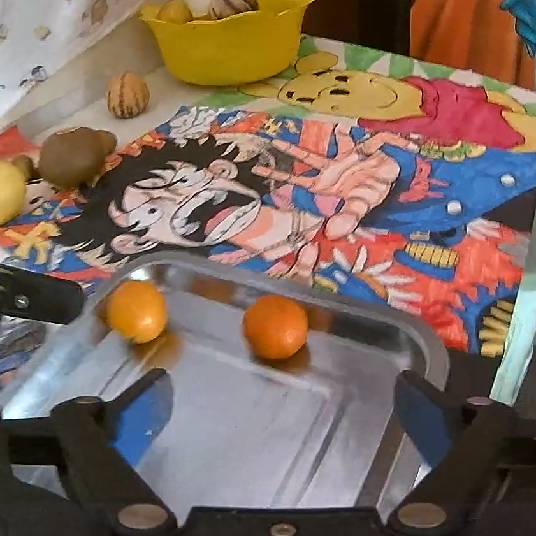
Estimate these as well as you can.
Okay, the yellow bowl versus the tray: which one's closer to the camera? the tray
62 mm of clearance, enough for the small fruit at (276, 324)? yep
